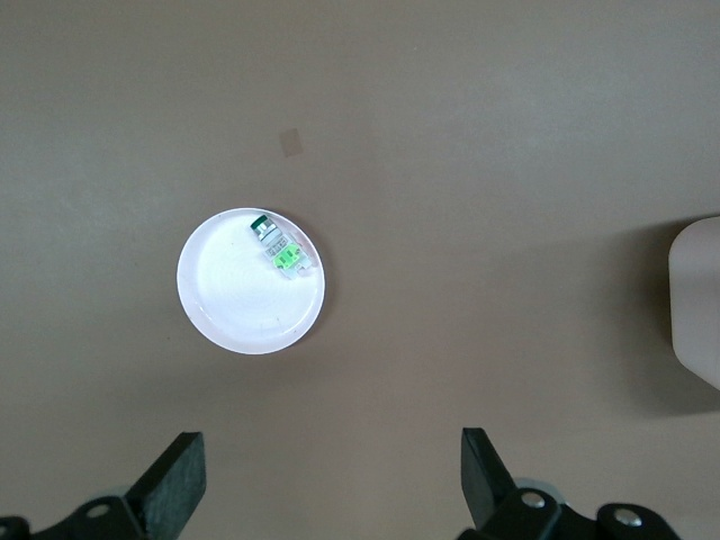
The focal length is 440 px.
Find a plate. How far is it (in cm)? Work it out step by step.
Position in the image: (241, 303)
Edge pixels: (177, 281), (324, 281)
Apparent size = 324 - 177 = 147 px
Actual size ~ 18.5 cm
Distance = focal length * actual size / apparent size = 440 * 18.5 / 147 = 55.4 cm
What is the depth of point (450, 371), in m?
0.57
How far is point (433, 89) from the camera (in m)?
0.51
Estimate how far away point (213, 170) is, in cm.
53.3
